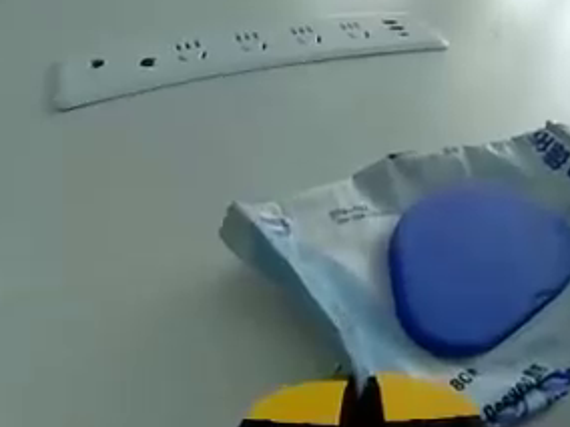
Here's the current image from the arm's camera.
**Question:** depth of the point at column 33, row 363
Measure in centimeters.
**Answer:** 12.9 centimeters

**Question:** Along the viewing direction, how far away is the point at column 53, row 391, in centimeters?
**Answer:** 12.4 centimeters

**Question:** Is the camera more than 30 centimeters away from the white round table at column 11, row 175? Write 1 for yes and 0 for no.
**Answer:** 0

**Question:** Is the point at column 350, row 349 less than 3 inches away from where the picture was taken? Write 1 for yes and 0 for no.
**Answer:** 0

